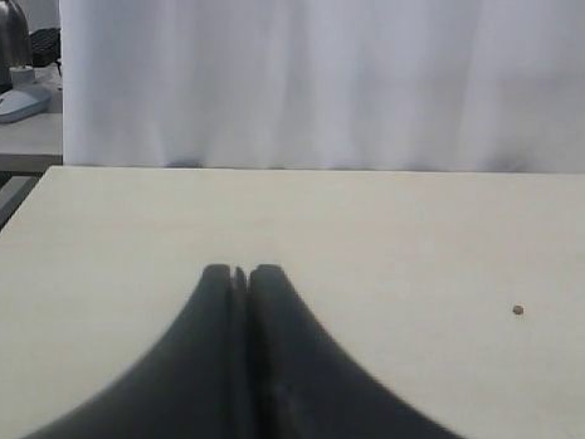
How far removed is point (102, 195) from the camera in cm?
64.7

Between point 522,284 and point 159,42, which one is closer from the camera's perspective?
point 522,284

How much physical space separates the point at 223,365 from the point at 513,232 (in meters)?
0.570

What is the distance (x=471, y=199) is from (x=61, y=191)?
0.434m

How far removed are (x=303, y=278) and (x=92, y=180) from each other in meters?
0.291

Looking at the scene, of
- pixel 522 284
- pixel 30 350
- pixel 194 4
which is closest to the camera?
pixel 30 350

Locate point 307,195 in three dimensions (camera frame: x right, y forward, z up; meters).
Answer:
(0.016, 0.658, 0.025)

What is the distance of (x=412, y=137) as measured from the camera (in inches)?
27.36

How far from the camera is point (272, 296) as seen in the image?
0.333 ft

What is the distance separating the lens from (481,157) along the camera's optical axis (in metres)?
0.713

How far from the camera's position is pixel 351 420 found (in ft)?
0.216

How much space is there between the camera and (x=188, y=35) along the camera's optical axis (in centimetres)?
62.0

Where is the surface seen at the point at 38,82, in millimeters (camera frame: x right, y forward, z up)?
(-440, 1039, 237)

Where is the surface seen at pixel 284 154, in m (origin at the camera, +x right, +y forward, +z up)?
(-0.009, 0.701, 0.074)

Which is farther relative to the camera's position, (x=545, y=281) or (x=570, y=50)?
(x=570, y=50)

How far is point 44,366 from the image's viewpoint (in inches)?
16.71

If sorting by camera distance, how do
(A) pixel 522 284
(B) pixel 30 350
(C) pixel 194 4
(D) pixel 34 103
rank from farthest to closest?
(D) pixel 34 103 > (C) pixel 194 4 > (A) pixel 522 284 > (B) pixel 30 350

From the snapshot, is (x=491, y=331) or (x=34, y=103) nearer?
(x=491, y=331)

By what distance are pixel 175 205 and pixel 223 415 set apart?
0.578m

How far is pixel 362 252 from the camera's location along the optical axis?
1.849 ft

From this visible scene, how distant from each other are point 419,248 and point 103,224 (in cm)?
29.9

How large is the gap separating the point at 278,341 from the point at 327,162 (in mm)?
628

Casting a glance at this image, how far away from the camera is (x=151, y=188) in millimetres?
664
